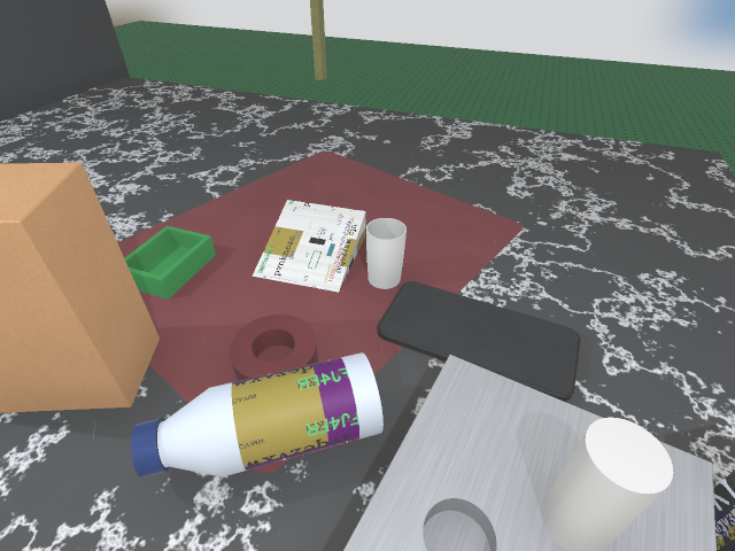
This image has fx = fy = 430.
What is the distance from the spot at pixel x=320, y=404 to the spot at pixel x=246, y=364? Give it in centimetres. 8
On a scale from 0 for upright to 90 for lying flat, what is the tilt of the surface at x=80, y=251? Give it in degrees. 0
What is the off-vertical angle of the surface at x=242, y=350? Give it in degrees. 90
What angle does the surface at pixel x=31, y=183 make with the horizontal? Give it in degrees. 0
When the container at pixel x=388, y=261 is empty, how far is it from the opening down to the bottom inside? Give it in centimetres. 5
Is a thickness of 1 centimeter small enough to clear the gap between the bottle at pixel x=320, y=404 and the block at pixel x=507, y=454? Yes.
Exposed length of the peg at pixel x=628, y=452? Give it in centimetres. 6
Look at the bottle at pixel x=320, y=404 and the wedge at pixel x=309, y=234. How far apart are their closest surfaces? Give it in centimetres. 11
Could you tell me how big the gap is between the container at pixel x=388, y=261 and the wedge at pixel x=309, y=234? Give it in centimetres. 2
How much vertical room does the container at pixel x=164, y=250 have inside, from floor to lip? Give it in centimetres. 2
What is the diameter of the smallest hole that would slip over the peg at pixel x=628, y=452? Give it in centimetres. 3
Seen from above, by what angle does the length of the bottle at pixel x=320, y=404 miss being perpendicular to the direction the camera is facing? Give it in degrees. 17
